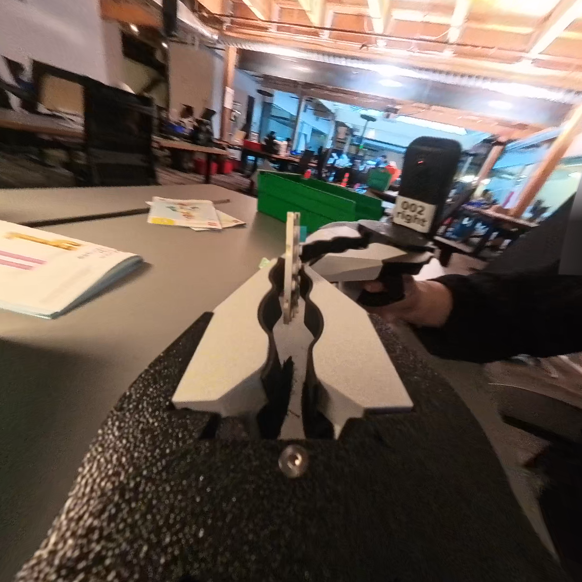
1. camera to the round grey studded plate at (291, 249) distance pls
112 mm.
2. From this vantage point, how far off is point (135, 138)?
1804 mm.
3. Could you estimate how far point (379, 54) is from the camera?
4441 mm.
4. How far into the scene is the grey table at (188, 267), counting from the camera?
329 mm.
